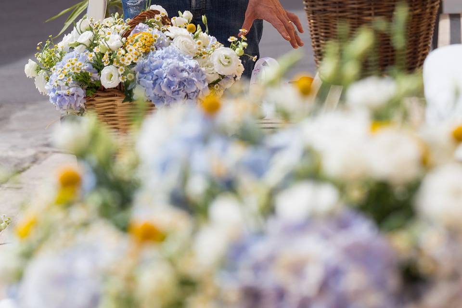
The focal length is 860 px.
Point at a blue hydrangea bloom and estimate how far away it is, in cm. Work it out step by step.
Pixel: (170, 77)
Opposite edges: (134, 69), (208, 86)
Span in pixels = √((208 - 134)² + (86 - 69)²) = 76 px
Real span ≈ 17.2 cm
Depth = focal length · real span / span in pixels = 860 · 17.2 / 76 = 194.6 cm
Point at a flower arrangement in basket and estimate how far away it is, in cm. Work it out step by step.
Pixel: (134, 65)
Opposite edges: (26, 74), (242, 53)
Span in pixels = √((242 - 26)² + (74 - 53)²) = 217 px
Real span ≈ 50.4 cm
Depth = focal length · real span / span in pixels = 860 · 50.4 / 217 = 199.7 cm
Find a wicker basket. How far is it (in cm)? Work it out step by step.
Pixel: (117, 95)
Opposite edges: (107, 126), (148, 10)
Span in pixels = √((148 - 107)² + (126 - 10)²) = 123 px
Real span ≈ 28.2 cm
Depth = focal length · real span / span in pixels = 860 · 28.2 / 123 = 197.2 cm
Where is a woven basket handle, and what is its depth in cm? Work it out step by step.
Pixel: (144, 19)
Opposite edges: (122, 34), (166, 16)
Span in pixels = √((166 - 122)² + (34 - 16)²) = 48 px
Real span ≈ 11.6 cm
Depth = focal length · real span / span in pixels = 860 · 11.6 / 48 = 207.8 cm
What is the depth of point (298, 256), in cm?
97.5
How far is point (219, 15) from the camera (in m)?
2.596
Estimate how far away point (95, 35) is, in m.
2.049
